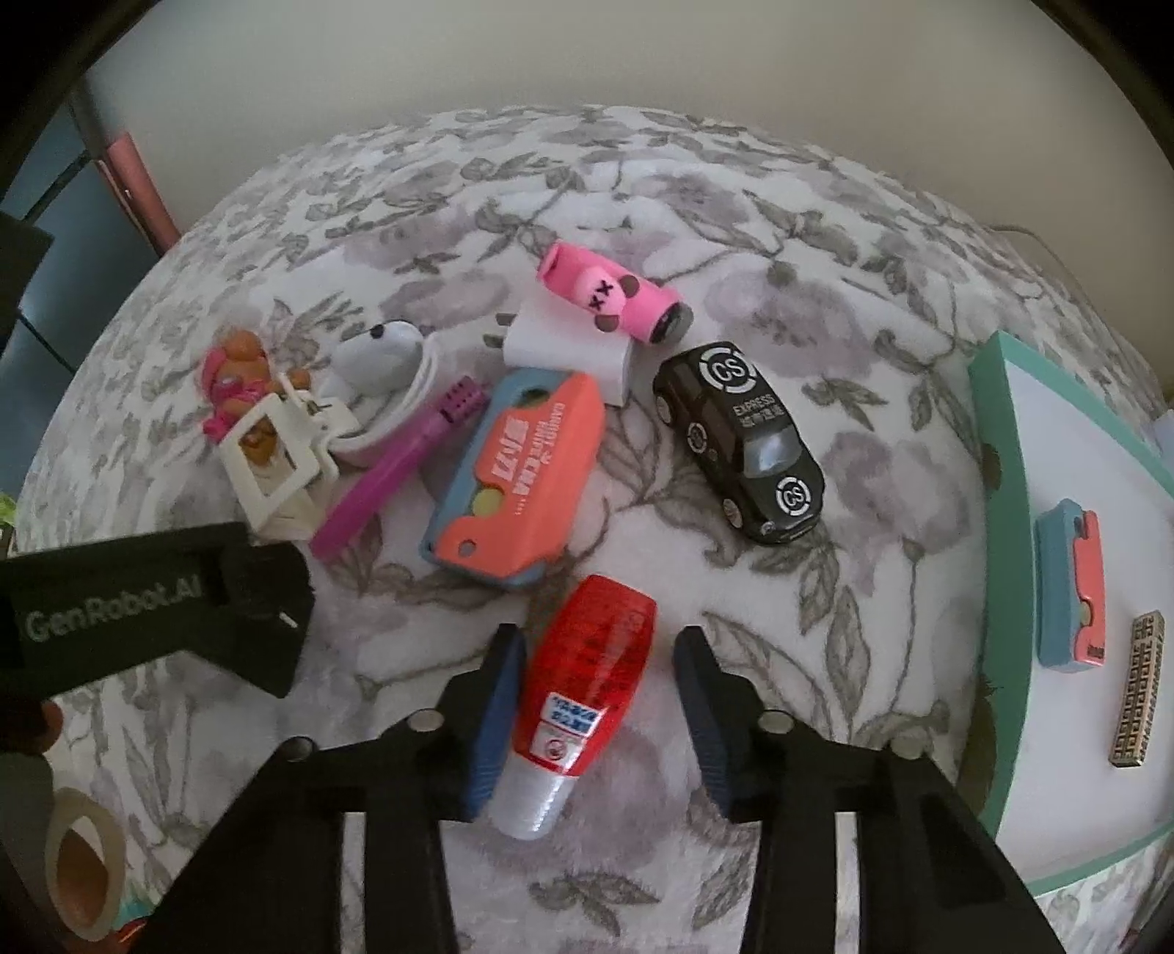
Operator: Going straight to the purple stick at (397, 470) from the black toy car at (742, 441), does the wrist move toward the image's left or right side?
A) right
B) left
Robot: B) left
Operator: If you widened the canvas to add room next to the pink toy at (613, 294) on the side away from the purple stick at (397, 470), which edge would you extend, right or left?
A) left
B) right
Robot: B) right
Operator: If the white clip at (272, 463) were pushed sideways toward the image's nearest edge, would it go left or right?
A) left
B) right
Robot: A) left
Operator: Which image direction, right or left, takes a centred tool toward the doll at (235, 375)?
A) left
B) right
Robot: A) left
Operator: If I tell you to grab whichever is farther left in the image, which do you take, the white charger at (566, 349) or the doll at (235, 375)?
A) the white charger
B) the doll
Robot: B) the doll
